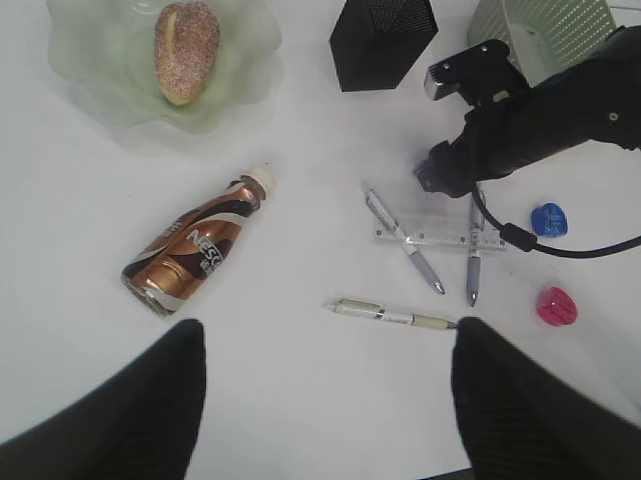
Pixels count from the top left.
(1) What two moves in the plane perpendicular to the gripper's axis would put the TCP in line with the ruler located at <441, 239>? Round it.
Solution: 13 cm right, 14 cm down
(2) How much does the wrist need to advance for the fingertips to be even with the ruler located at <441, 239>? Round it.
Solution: 41 cm
